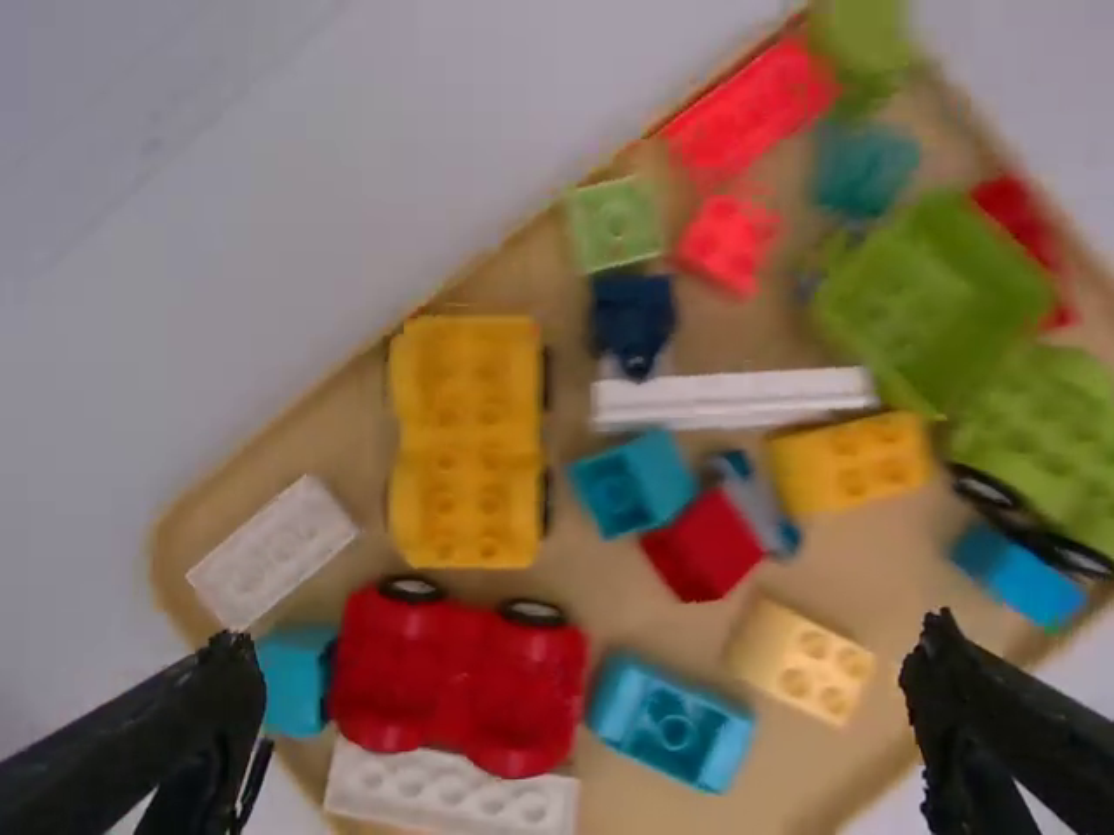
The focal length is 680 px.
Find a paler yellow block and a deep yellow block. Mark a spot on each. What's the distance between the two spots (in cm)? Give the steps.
Paler yellow block: pixel (799, 661), depth ≈ 26.5 cm
Deep yellow block: pixel (850, 460), depth ≈ 26.7 cm
Offset in the image plane ≈ 8.2 cm
Depth offset = 26.7 - 26.5 = 0.2 cm
Total distance = √(offset in the image plane² + depth offset²) = √(8.2² + 0.2²) = 8.2 cm
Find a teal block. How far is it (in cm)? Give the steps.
Location: (672, 722)
Edge pixels: (594, 688), (744, 758)
Apparent size = √((744 - 594)² + (758 - 688)²) = 166 px
True size ≈ 6.4 cm
Distance from the camera = focal length · true size / apparent size = 680 · 6.4 / 166 = 26.2 cm
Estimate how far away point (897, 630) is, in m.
0.286
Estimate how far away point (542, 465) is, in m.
0.264
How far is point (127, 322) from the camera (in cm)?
28.8
